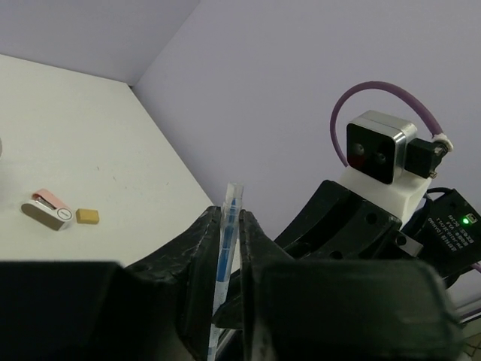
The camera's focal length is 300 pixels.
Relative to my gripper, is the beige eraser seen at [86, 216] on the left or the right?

left

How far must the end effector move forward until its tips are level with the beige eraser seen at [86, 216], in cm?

18.1

